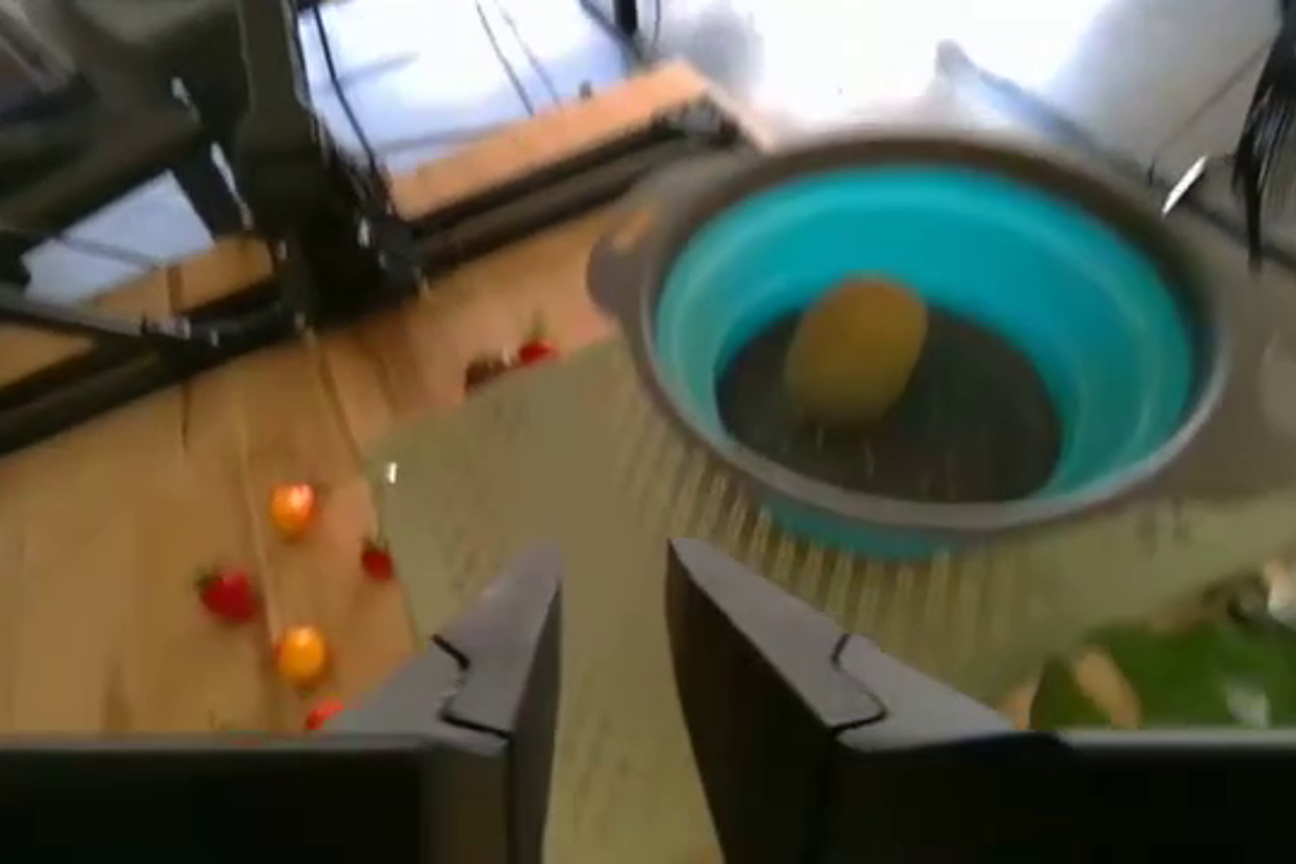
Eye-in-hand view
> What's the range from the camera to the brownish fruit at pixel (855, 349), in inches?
roughly 12.1 in
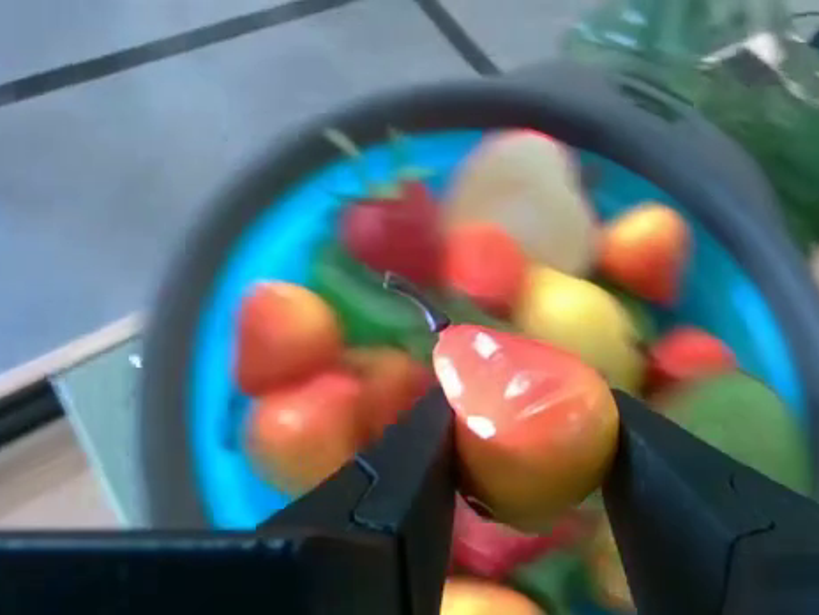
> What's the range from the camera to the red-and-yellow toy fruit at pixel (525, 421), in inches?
roughly 3.3 in
